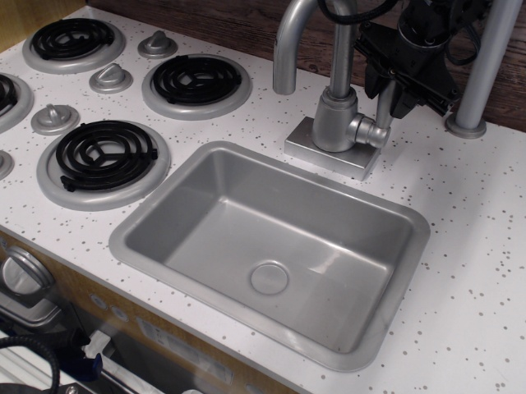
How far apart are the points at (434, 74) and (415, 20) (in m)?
0.062
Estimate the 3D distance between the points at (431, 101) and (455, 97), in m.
0.024
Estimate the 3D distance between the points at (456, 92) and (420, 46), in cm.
6.1
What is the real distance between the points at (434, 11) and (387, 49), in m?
0.079
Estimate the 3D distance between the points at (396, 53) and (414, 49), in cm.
2.1
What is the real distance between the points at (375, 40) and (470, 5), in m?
0.096
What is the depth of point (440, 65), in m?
0.409
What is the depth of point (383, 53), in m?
0.414
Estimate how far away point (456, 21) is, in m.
0.338
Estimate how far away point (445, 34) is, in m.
0.365
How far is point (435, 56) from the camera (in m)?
0.405
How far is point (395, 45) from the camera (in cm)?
39.3
